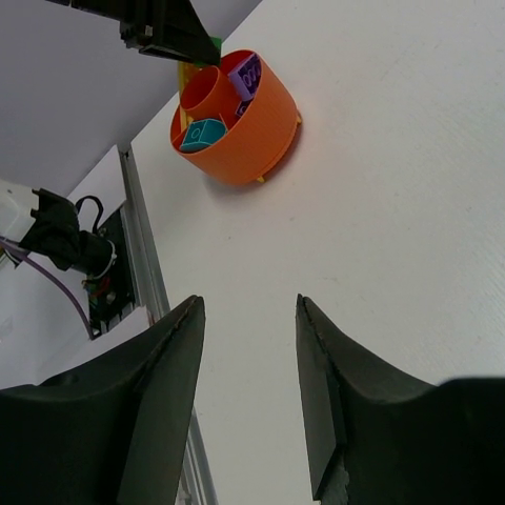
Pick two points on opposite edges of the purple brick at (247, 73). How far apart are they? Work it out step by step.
Actual span ≈ 3.2 cm
Opposite edges: (241, 63), (256, 89)
Apparent span = √((256 − 241)² + (89 − 63)²) = 30 px
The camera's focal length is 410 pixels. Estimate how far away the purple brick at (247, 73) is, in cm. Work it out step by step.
Distance = focal length × actual span / apparent span = 410 × 3.2 / 30 = 43.7 cm
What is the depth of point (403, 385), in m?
0.072
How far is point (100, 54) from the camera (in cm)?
73.0
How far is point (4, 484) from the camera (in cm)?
4.3
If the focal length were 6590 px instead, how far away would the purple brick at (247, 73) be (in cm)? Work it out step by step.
Distance = focal length × actual span / apparent span = 6590 × 3.2 / 30 = 702.9 cm
